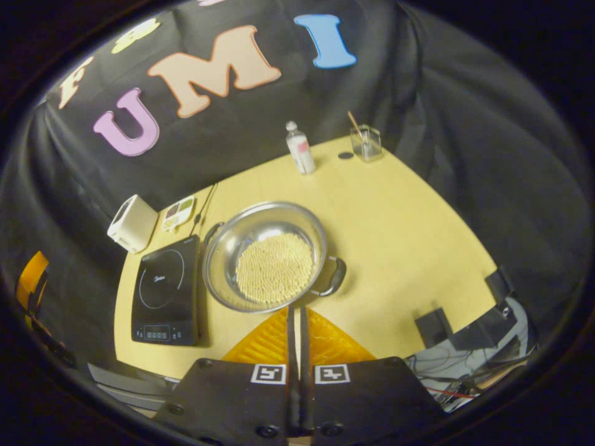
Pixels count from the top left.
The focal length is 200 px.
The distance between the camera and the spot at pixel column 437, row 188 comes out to 82.9 centimeters.
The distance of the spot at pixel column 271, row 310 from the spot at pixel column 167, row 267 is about 36.5 centimeters.
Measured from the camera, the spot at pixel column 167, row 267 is 46.1 centimeters away.
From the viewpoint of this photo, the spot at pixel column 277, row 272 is 41.1 centimeters away.
